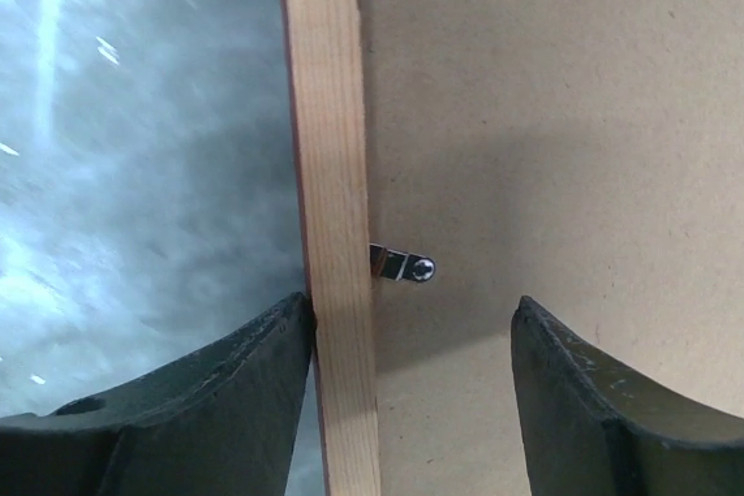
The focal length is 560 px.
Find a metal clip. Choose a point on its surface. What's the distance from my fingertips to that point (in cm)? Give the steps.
Where the fingertips would meet: at (411, 304), depth ≈ 14.9 cm
Metal clip: at (396, 266), depth ≈ 15.4 cm
Forward = object depth − fingertip depth = 15.4 − 14.9 = 0.5 cm
Right of the fingertips ≈ -0.4 cm
Down from the fingertips ≈ -1.0 cm
Straight-line distance = √(forward² + right² + down²) = √(0.5² + (-0.4)² + (-1.0)²) = 1.2 cm
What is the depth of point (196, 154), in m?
0.130
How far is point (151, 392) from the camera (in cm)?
8.1
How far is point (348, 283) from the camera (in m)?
0.147
